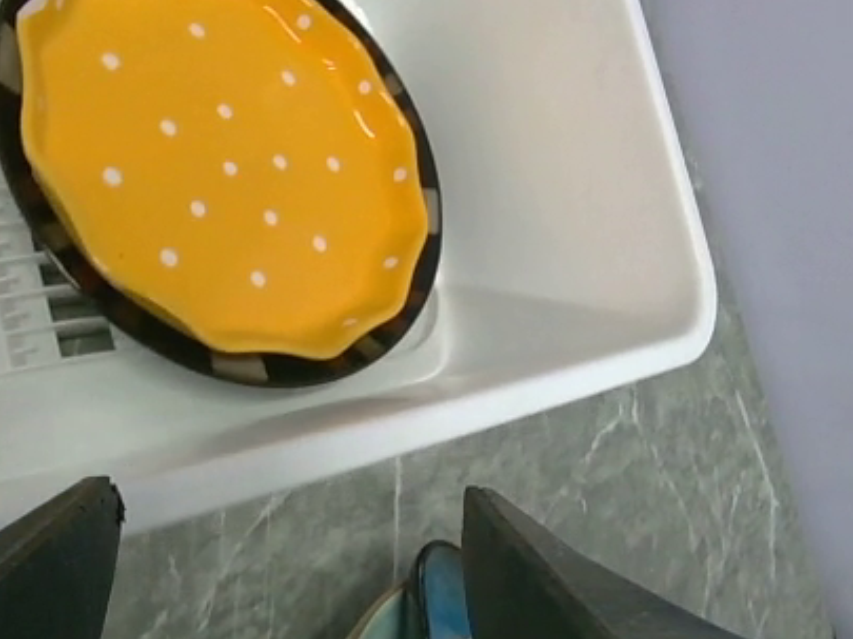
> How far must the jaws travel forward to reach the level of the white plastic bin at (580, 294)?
217 millimetres
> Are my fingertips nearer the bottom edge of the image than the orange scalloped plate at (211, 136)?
yes
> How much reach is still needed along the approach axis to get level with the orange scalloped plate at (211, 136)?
230 millimetres
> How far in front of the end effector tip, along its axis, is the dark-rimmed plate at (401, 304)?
190 millimetres
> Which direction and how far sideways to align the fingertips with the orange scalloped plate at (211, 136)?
left by 45 millimetres
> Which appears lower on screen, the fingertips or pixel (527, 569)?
pixel (527, 569)
